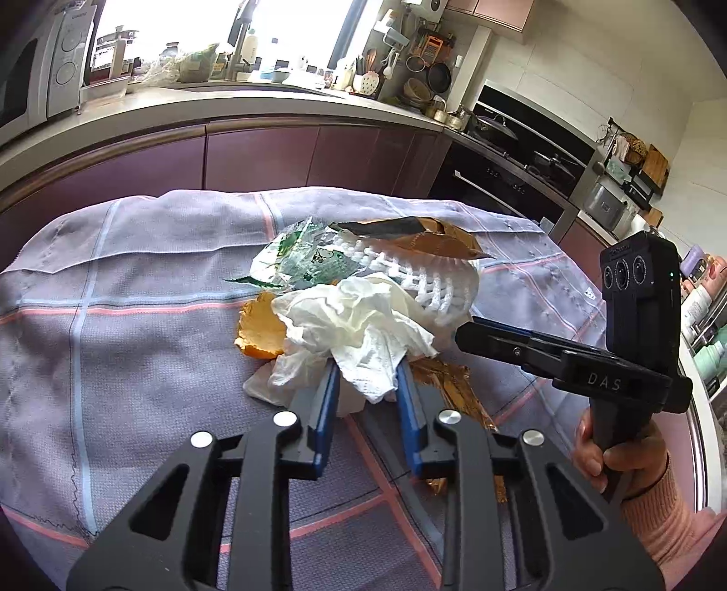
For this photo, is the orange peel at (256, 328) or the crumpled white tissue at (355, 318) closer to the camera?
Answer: crumpled white tissue
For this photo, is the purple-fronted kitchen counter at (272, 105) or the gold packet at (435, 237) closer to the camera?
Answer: gold packet
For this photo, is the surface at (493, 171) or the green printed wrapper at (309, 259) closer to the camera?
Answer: green printed wrapper at (309, 259)
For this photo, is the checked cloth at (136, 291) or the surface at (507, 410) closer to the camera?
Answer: checked cloth at (136, 291)
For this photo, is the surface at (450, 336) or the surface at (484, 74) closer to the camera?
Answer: surface at (450, 336)
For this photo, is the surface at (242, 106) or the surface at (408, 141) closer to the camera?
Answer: surface at (242, 106)
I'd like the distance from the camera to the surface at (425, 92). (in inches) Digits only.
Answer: 63
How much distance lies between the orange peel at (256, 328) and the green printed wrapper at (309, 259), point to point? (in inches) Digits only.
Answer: 2
